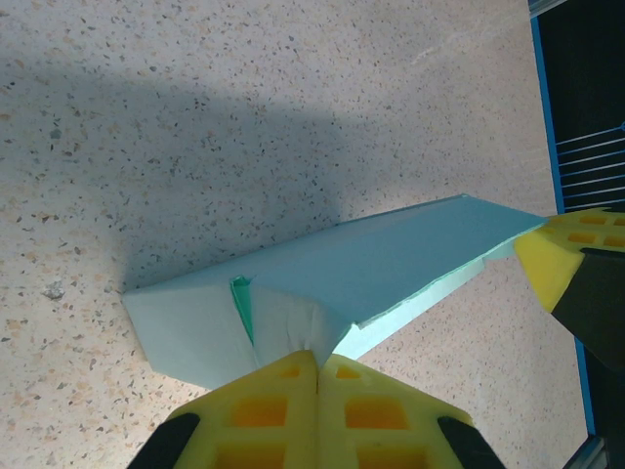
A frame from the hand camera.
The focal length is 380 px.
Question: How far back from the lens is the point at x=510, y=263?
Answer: About 45.6 centimeters.

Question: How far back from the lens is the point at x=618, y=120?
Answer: About 58.0 centimeters.

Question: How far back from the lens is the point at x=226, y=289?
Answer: About 11.7 centimeters.

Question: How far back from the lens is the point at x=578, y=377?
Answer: About 56.1 centimeters.

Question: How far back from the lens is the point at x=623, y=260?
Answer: About 14.3 centimeters.

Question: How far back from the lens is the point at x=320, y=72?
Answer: About 28.8 centimeters.

